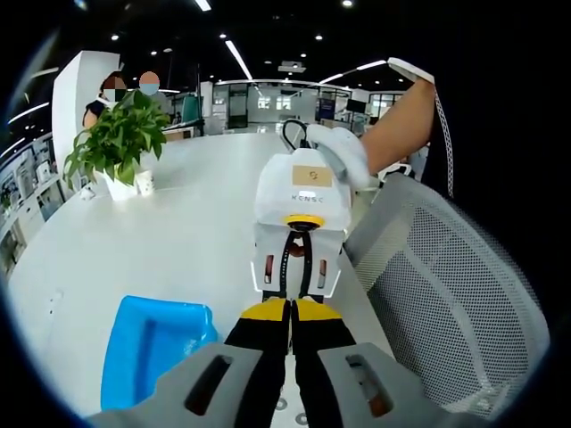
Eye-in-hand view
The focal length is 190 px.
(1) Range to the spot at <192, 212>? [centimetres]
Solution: Its depth is about 39.8 cm.
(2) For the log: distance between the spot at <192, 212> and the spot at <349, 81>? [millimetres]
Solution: It comes to 6382 mm.
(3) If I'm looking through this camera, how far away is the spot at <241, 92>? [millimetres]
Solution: Looks like 4711 mm.
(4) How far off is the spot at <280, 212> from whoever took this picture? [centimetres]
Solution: 12.1 cm.
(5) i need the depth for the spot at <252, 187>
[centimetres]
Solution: It's roughly 52.4 cm from the lens.
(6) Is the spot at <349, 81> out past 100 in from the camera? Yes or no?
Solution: yes
